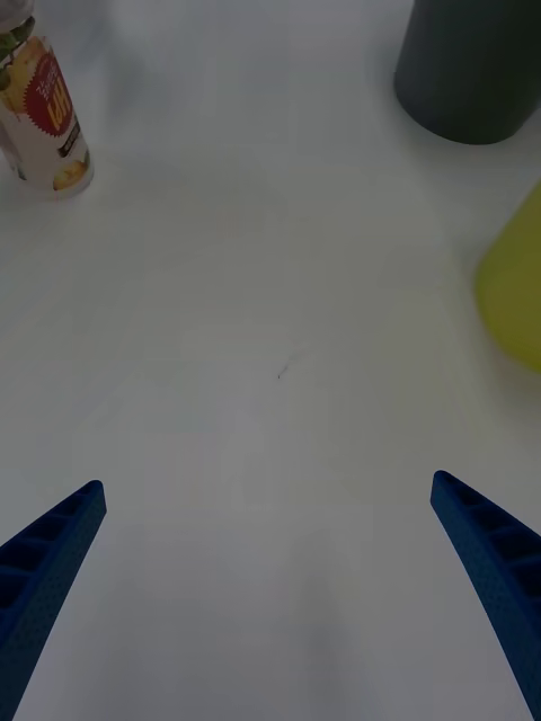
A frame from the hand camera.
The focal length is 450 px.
Pixel <61, 353> sits 0.334 m from the camera.
Looking through the camera, pixel <505, 32> is about 0.369 m away.
Along the camera's viewing axis, pixel <111, 686> is 0.259 m out.
In this image, the depth of pixel <221, 624> is roughly 0.279 m.
The depth at pixel <329, 462> is 0.329 m.
